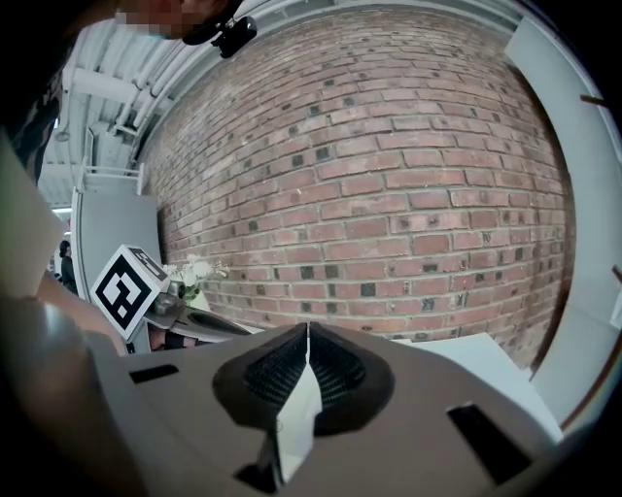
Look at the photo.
Input: From where this photo was taken, how far away is the spot at pixel [361, 240]?
A: 68.0cm
B: 121.5cm
C: 38.1cm
D: 217.0cm
Output: C: 38.1cm
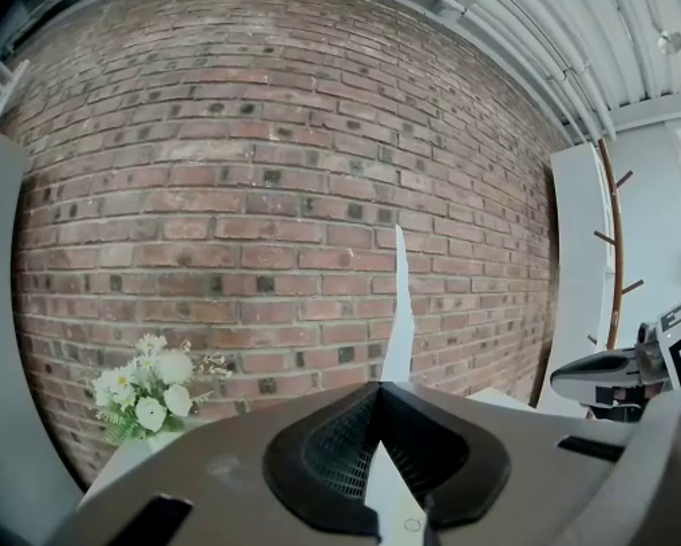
Input: From where this photo was taken, how far away is the spot at pixel [527, 269]?
A: 68.1cm
B: 131.8cm
Output: A: 68.1cm
